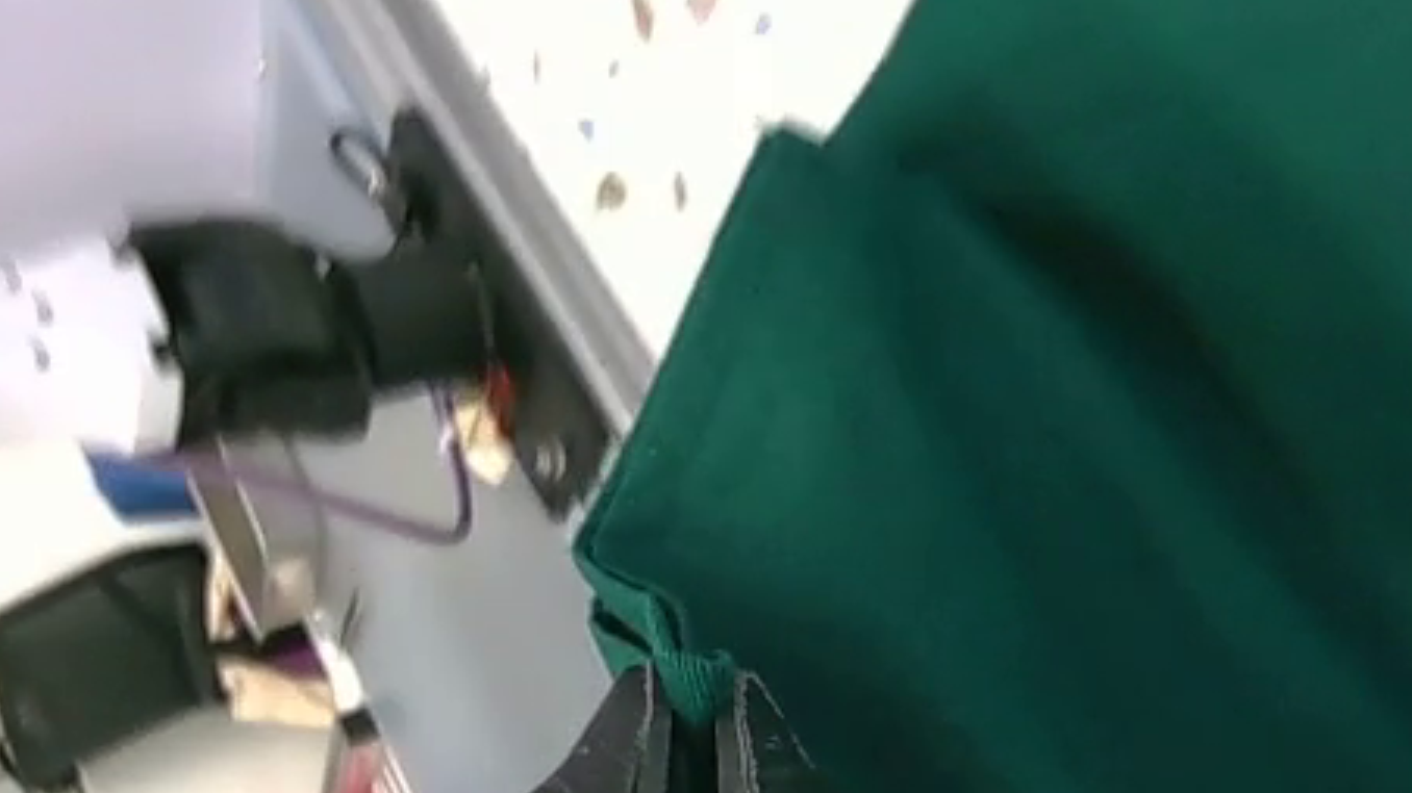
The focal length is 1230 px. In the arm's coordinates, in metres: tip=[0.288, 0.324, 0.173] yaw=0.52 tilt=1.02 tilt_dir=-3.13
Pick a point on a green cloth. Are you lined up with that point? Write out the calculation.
Green cloth: at (1160, 435)
Going straight down, the gripper lands at: (1308, 454)
Error right in the picture: about -0.024 m
Error up in the picture: about -0.002 m
Picture right, in the arm's axes = (cos(yaw), sin(yaw)) = (cos(0.52), sin(0.52)) = (0.868, 0.497)
Picture up, in the arm's axes = (-sin(yaw), cos(yaw)) = (-0.497, 0.868)
Move = error right * picture right + error up * picture up = -0.024 * (0.868, 0.497) + (-0.002) * (-0.497, 0.868) = (-0.020, -0.014) m
Goal = tip + move = (0.288, 0.324) + (-0.020, -0.014) = (0.268, 0.310) m
Distance to move = sqrt((-0.020)^2 + (-0.014)^2) = 0.024 m
Lined up (within 0.02 m)? 0.024 >= 0.02, so no
